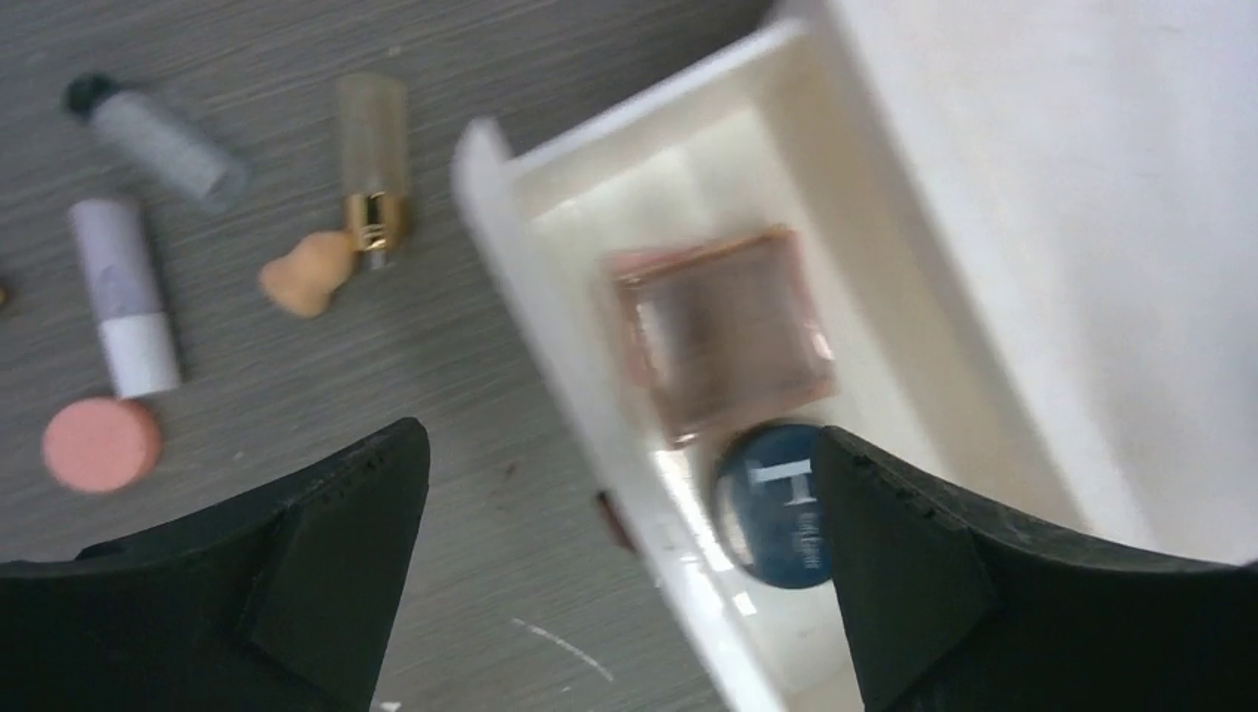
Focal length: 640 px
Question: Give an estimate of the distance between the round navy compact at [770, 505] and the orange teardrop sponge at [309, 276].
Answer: 284mm.

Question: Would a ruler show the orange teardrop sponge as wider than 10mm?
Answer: Yep.

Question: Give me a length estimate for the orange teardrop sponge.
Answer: 53mm.

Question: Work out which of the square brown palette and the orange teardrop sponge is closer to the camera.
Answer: The square brown palette.

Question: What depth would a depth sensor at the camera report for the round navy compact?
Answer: 237mm.

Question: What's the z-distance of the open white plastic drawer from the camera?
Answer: 190mm.

